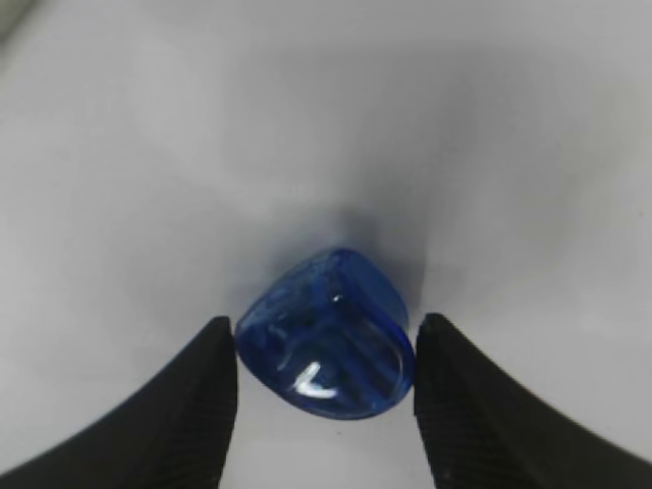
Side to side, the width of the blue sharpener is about 42 millimetres.
